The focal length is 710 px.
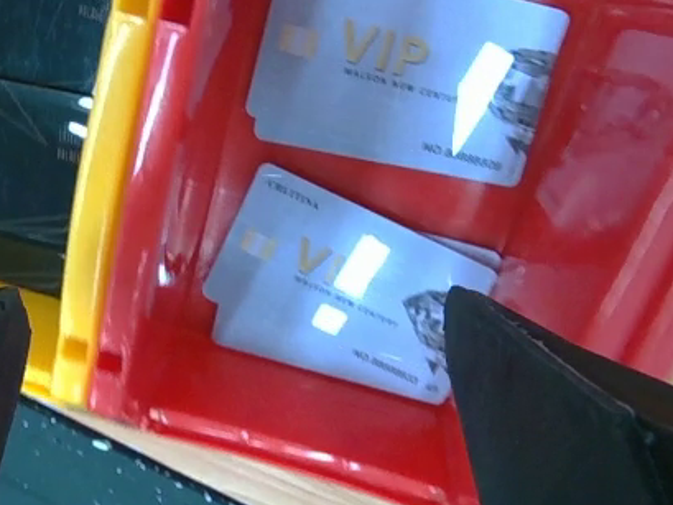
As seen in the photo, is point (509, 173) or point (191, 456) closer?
point (509, 173)

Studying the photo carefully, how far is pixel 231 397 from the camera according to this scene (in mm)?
235

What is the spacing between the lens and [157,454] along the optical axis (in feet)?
0.923

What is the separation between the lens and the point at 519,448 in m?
0.115

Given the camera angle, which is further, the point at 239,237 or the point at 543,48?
the point at 239,237

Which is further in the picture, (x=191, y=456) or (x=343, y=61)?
(x=191, y=456)

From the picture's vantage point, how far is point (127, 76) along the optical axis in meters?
0.159

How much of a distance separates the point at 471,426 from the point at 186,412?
0.114 m

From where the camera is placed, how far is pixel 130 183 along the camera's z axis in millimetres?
170

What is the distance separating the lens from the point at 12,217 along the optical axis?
235 millimetres

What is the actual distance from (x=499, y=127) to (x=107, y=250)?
0.418ft

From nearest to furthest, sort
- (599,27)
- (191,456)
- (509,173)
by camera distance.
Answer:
1. (599,27)
2. (509,173)
3. (191,456)

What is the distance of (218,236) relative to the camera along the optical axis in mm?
243

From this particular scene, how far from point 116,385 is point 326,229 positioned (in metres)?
0.088

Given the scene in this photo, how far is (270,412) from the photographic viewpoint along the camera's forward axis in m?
0.235

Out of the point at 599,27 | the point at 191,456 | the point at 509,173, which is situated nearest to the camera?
the point at 599,27

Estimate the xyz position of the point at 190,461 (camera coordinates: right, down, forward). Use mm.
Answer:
(-59, 84, 282)

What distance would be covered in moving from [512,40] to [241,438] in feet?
0.486

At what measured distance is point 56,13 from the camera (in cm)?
21.2

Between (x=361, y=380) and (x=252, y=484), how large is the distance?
2.63 inches

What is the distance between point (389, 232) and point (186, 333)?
0.081 metres

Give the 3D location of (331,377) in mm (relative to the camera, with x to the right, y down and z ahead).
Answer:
(-3, 45, 261)

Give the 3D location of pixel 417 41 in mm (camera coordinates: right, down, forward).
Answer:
(24, -65, 220)
